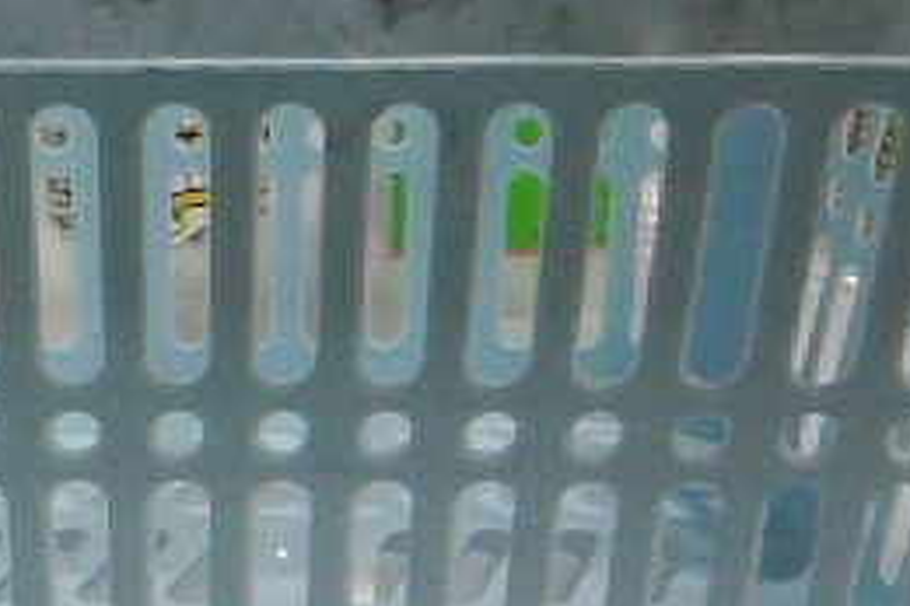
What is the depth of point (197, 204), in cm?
29.4
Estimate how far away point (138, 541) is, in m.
0.327
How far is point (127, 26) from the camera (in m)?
0.261
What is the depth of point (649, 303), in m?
0.300
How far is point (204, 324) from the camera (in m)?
0.305
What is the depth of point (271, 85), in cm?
28.4
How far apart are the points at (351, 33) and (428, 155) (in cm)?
3.6
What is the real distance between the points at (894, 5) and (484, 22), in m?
0.061
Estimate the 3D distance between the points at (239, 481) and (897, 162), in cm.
12.7
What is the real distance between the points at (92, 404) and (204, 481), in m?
0.026
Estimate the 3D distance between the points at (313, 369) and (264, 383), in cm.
1.0
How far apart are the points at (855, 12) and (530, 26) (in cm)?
4.9
